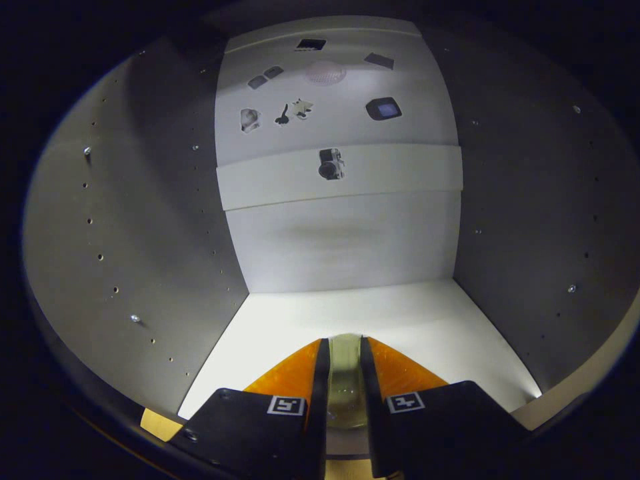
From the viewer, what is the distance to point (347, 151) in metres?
0.252

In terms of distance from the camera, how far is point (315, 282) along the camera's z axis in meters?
0.326

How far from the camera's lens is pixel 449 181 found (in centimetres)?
24.8

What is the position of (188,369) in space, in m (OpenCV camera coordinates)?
(-0.141, 0.146, 0.154)

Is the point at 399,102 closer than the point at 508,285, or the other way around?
the point at 508,285

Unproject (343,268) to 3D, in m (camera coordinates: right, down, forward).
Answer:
(0.034, 0.047, 0.313)

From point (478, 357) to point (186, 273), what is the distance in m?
0.314

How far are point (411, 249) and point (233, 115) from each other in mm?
345

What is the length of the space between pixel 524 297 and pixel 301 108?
14.15 inches

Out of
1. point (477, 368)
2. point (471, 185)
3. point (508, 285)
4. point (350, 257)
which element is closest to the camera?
point (477, 368)

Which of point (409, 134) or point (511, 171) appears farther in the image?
point (409, 134)

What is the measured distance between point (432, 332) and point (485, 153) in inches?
9.42

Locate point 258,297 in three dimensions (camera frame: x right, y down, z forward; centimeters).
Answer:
(-10.0, 10.3, 32.8)

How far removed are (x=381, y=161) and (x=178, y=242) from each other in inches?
10.26

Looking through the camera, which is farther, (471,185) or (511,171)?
(471,185)

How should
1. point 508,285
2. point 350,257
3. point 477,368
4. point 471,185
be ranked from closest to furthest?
1. point 477,368
2. point 508,285
3. point 471,185
4. point 350,257

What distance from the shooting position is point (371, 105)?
0.761ft

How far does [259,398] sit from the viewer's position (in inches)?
2.39

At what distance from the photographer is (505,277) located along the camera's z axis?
166 millimetres

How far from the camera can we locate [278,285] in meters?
0.334

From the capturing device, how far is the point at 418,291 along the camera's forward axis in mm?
282

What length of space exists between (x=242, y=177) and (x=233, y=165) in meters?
0.024

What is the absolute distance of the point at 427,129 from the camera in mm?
232
